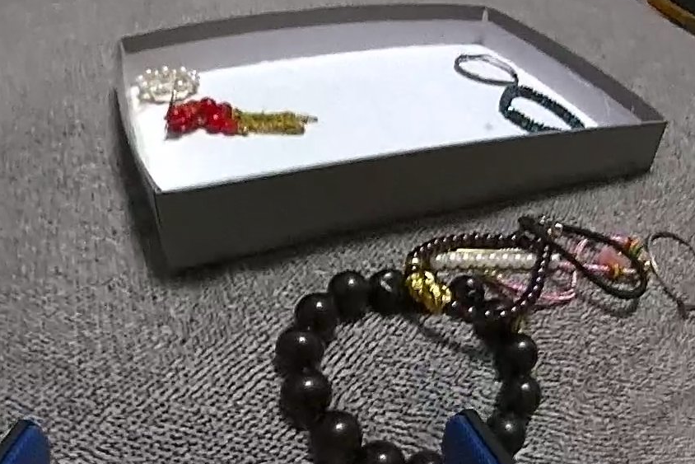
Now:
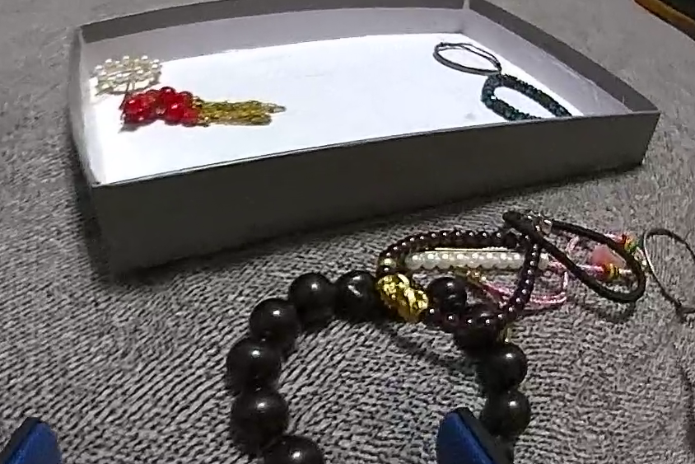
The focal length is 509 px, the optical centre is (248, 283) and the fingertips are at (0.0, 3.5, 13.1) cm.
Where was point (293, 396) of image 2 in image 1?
[334, 377]
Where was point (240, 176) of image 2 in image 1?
[286, 185]
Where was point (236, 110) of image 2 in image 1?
[272, 120]
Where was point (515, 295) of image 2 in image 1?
[527, 291]
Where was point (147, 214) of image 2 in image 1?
[202, 218]
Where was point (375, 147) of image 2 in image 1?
[401, 158]
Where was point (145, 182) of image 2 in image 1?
[199, 190]
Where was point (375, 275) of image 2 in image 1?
[404, 273]
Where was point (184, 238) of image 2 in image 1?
[230, 240]
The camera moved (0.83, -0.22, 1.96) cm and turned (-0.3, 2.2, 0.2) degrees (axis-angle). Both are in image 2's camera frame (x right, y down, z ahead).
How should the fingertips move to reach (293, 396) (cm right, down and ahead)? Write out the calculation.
Match in image 1: (334, 377)
Lens distortion: small
Without the rotation = (334, 377) rotated by (0.3, -2.2, -0.2) degrees = (314, 373)
Parallax in y = 373 - 396 = -23 px
Pixels from centre = 373 - 283 = 90 px
Depth = (focal length · move down - pixels from centre · move ahead) / parallax = (509 · (-0.22) - 90 · 1.96) / (-23) = (-111.98 - 176.4) / (-23) = -288.38 / (-23) = 12.5 cm
Right of the camera = (x - centre x) · depth / focal length = (293 - 248) · 12.5 / 509 = 1.1 cm
Down from the camera = (y - centre y) · depth / focal length = (396 - 283) · 12.5 / 509 = 2.8 cm
Offset = (right, down, depth) - fingertips = (1.1, 2.8, 12.5) - (0.0, 3.5, 13.1) = (1.1, -0.7, -0.6) cm
Between the fingers? yes
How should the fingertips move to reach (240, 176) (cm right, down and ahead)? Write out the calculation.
Match in image 1: (286, 185)
Lens distortion: small
Without the rotation = (286, 185) rotated by (0.3, -2.2, -0.2) degrees = (266, 182)
Parallax in x = 266 - 240 = 26 px
Pixels from centre = 266 - 248 = 18 px
Depth = (focal length · move right - pixels from centre · move ahead) / parallax = (509 · 0.83 - 18 · 1.96) / 26 = (422.47 - 35.28) / 26 = 387.19 / 26 = 14.9 cm
Right of the camera = (x - centre x) · depth / focal length = (240 - 248) · 14.9 / 509 = -0.2 cm
Down from the camera = (y - centre y) · depth / focal length = (176 - 283) · 14.9 / 509 = -3.1 cm
Offset = (right, down, depth) - fingertips = (-0.2, -3.1, 14.9) - (0.0, 3.5, 13.1) = (-0.2, -6.6, 1.8) cm
Between the fingers? no
